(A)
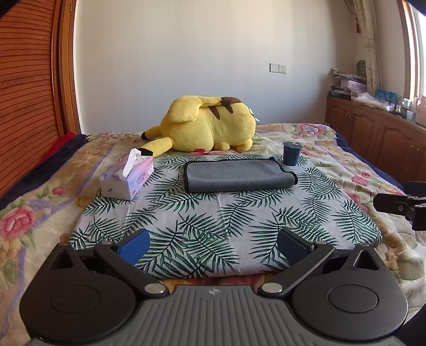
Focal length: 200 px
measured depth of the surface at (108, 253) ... 3.2in
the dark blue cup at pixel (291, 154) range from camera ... 22.3in
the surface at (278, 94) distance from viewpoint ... 61.0in
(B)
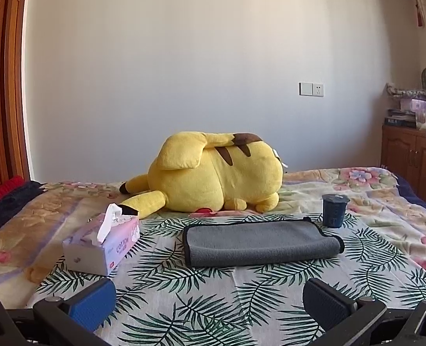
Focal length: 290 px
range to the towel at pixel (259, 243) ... 19.7in
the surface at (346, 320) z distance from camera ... 2.9in
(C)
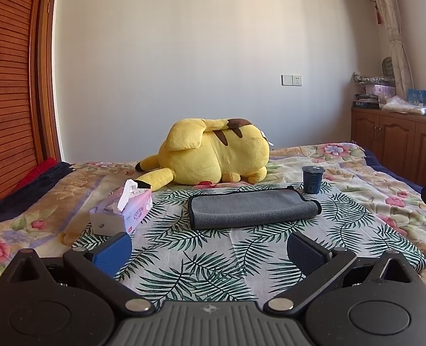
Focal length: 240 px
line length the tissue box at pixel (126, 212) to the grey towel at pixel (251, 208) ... 10.3in
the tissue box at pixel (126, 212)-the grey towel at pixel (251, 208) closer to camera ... The tissue box
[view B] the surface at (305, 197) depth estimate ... 33.7in
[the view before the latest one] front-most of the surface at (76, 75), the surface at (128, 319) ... The surface at (128, 319)
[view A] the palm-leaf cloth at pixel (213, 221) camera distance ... 14.1in
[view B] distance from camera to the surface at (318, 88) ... 65.6in
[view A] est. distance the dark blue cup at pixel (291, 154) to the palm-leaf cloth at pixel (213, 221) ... 14.0in
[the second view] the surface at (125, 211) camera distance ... 25.0in
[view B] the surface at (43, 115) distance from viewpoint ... 62.6in
